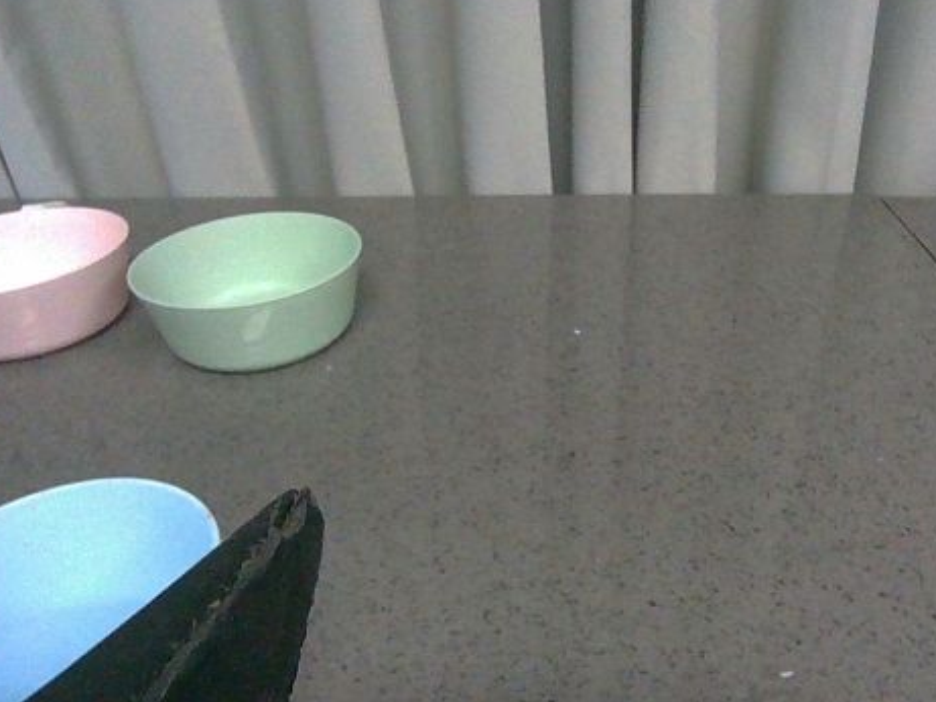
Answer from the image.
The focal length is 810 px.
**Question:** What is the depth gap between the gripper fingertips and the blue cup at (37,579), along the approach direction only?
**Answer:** About 7.4 centimetres along the axis.

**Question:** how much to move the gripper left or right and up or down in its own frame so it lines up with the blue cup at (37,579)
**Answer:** Move 14.7 centimetres to the left and 9.6 centimetres down.

